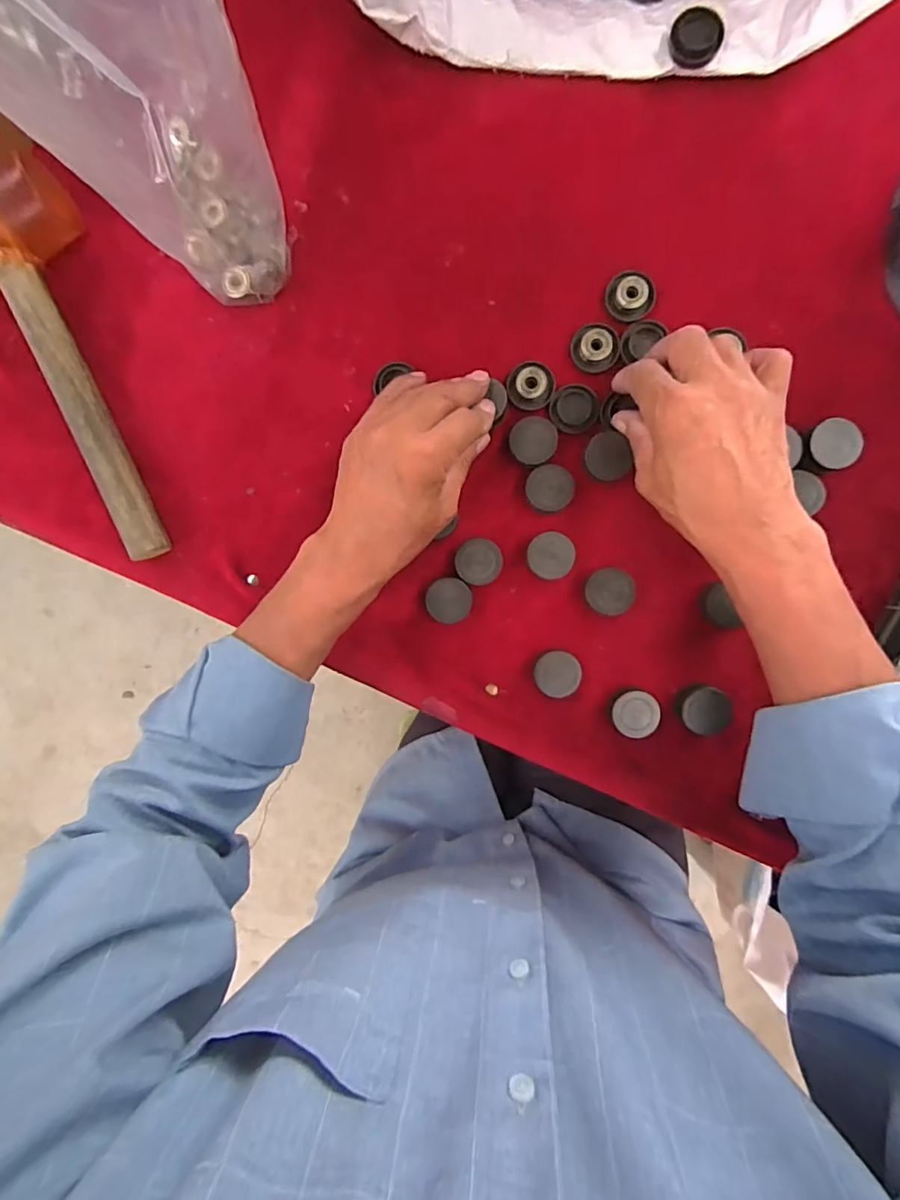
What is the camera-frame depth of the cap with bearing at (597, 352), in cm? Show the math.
Opposite edges: (595, 323), (595, 374)
Actual size across the line of sight ≈ 3.5 cm
Apparent size = 374 - 323 = 51 px
Focal length ≈ 520 px
Depth = focal length * actual size / apparent size = 520 * 3.5 / 51 = 35.7 cm
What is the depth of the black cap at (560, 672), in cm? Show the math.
Opposite edges: (532, 674), (582, 674)
Actual size across the line of sight ≈ 3.5 cm
Apparent size = 582 - 532 = 50 px
Depth = focal length * actual size / apparent size = 520 * 3.5 / 50 = 36.4 cm
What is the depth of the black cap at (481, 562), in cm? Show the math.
Opposite edges: (453, 562), (503, 562)
Actual size across the line of sight ≈ 3.5 cm
Apparent size = 503 - 453 = 50 px
Depth = focal length * actual size / apparent size = 520 * 3.5 / 50 = 36.4 cm
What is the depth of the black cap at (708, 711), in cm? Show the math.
Opposite edges: (675, 709), (733, 709)
Actual size across the line of sight ≈ 4.0 cm
Apparent size = 733 - 675 = 58 px
Depth = focal length * actual size / apparent size = 520 * 4.0 / 58 = 35.9 cm
